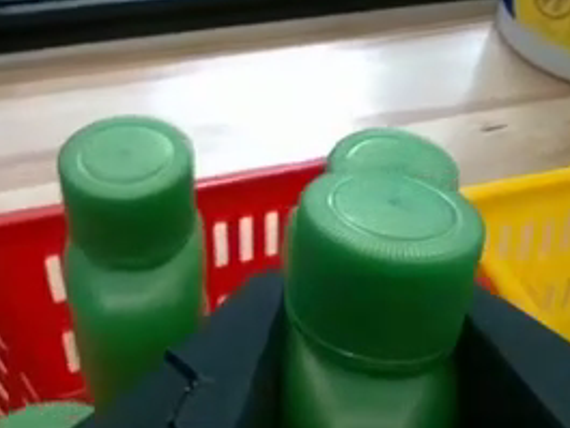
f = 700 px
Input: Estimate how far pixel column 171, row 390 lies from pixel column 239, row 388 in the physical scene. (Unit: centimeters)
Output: 0.7
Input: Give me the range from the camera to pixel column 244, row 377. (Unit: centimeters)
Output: 7.1
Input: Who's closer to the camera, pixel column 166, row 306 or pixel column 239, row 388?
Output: pixel column 239, row 388
